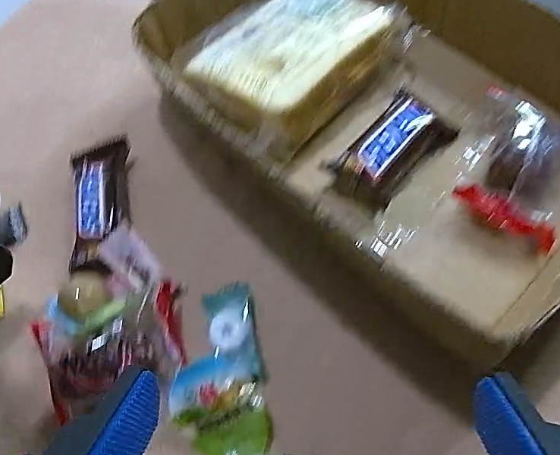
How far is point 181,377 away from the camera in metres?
0.189

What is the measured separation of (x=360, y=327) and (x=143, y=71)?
234 millimetres

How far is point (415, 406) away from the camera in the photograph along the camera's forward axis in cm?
18.5

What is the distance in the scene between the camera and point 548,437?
74 mm

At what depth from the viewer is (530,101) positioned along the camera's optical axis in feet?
0.795

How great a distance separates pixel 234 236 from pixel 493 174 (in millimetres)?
132

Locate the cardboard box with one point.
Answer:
(547, 287)

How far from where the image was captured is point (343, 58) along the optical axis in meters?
0.234

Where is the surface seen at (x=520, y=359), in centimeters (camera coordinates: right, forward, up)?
(10.8, 18.5, -5.9)

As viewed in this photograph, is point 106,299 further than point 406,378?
Yes

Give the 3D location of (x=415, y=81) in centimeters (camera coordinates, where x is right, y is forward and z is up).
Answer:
(8.0, 26.4, 8.9)

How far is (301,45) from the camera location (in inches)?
9.51

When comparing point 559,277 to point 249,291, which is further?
point 249,291

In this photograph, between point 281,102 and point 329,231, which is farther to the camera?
point 281,102

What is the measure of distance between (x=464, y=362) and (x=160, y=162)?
0.650ft

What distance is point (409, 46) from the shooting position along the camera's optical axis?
0.279 metres

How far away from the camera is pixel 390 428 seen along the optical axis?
0.182 metres

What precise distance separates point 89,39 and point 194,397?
312 millimetres
